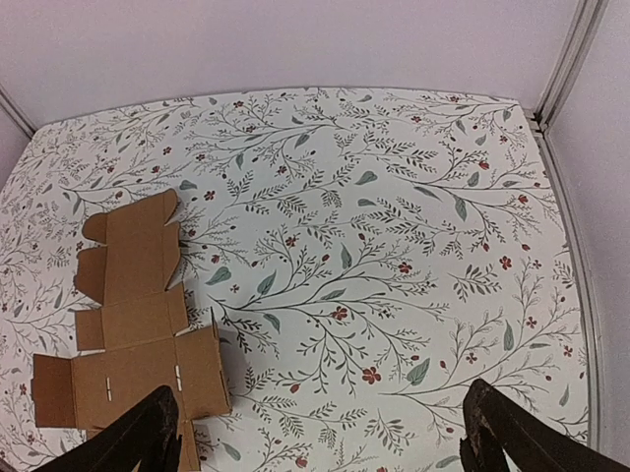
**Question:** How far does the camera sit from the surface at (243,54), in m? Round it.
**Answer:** approx. 0.50 m

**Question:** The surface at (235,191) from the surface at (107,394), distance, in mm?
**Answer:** approx. 322 mm

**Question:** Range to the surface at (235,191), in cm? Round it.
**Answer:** approx. 45 cm

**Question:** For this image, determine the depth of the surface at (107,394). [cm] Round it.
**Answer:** approx. 33 cm

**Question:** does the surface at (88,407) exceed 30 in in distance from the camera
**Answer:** no

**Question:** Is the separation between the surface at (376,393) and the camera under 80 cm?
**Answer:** yes

